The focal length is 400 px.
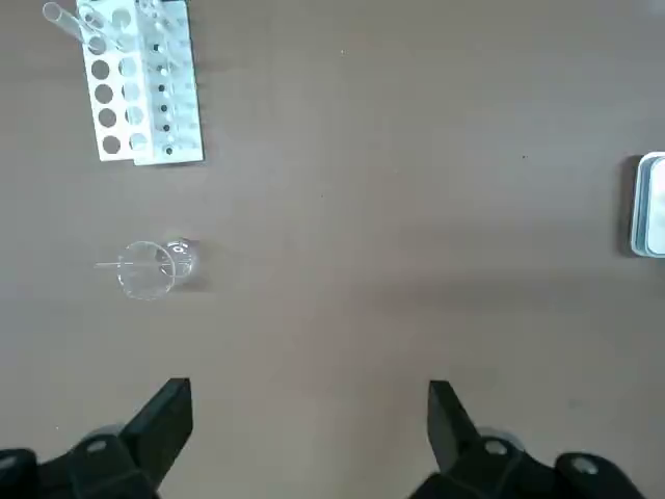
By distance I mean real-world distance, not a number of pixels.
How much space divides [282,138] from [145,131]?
0.182 m

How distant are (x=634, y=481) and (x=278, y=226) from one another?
0.707 meters

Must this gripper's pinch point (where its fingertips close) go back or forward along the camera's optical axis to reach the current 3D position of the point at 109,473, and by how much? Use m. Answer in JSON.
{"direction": "back", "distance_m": 0.073}

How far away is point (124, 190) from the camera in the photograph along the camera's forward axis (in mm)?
603

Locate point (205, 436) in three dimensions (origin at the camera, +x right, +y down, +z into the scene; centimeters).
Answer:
(-21.2, 29.7, 65.7)

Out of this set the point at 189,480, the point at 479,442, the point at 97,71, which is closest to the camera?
the point at 479,442

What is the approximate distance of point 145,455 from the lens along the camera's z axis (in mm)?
109

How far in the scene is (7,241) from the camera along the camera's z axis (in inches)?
24.30

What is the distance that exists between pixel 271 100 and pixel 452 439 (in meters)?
0.558

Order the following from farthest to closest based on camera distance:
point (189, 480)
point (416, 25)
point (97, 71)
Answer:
point (189, 480)
point (416, 25)
point (97, 71)

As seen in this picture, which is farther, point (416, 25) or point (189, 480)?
point (189, 480)

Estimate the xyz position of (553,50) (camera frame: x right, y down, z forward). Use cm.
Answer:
(30.8, -28.9, 56.2)

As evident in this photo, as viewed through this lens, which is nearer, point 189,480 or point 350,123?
point 350,123

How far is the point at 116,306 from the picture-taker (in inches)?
24.75

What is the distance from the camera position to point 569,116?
0.575m

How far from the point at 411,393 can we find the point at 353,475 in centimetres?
17.2

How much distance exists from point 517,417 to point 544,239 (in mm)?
287

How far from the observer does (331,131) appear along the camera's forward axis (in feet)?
1.916

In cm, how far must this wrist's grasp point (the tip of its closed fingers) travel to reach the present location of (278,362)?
50.1

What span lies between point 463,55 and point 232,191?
0.385 metres

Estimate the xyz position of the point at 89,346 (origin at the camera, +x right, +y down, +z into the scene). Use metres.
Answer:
(-0.391, 0.146, 0.639)

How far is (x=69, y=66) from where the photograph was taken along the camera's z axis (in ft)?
1.897

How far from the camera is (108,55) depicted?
480 mm

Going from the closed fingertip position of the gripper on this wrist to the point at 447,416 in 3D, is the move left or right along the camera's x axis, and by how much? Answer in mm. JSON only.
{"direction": "right", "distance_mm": 40}

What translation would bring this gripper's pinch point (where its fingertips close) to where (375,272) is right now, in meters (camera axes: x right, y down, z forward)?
(0.071, -0.024, 0.457)

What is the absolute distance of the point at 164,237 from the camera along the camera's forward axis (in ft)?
2.008
